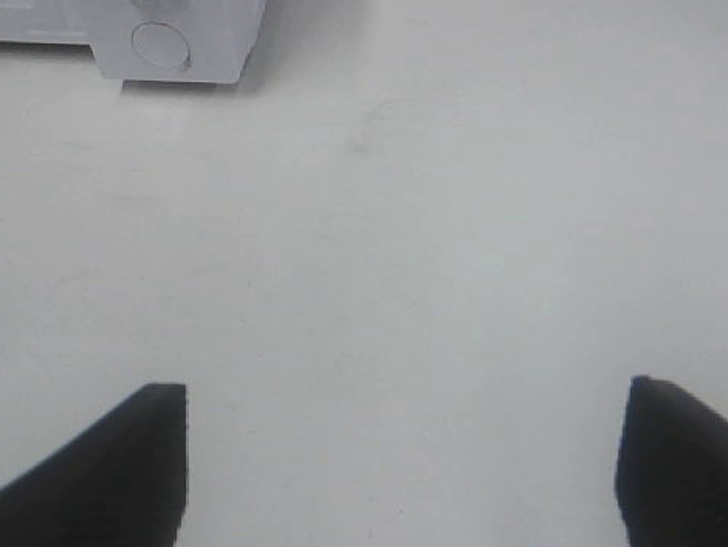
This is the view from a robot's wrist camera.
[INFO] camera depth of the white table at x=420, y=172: 485 mm
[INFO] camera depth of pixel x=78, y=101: 536 mm
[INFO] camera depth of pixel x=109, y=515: 93 mm
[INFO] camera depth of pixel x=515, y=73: 541 mm
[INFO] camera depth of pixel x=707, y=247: 441 mm
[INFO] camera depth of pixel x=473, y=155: 492 mm
